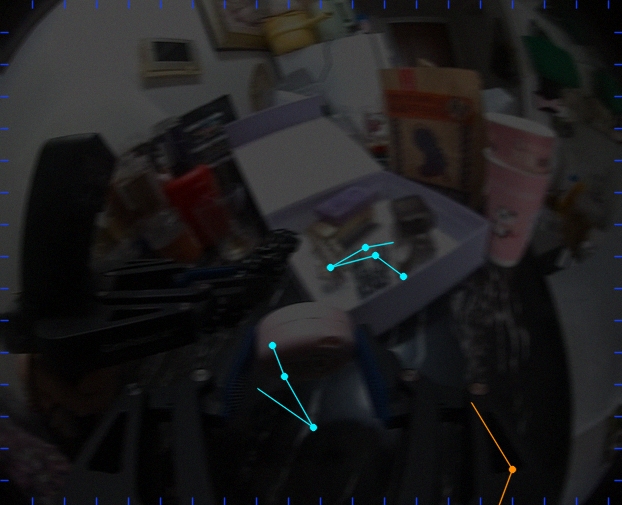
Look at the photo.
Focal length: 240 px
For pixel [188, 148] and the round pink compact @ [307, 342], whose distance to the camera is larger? pixel [188, 148]
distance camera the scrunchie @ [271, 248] 17.0 cm
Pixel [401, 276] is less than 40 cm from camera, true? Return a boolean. true
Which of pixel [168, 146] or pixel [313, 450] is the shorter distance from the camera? pixel [313, 450]
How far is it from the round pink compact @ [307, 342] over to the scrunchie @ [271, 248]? 9.1 cm
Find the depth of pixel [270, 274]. 16.3 cm
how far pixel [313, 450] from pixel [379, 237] 28.1 cm
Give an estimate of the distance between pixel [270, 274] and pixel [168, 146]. 35.8 cm
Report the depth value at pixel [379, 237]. 33.2 cm
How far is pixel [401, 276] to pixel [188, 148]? 41.1 cm
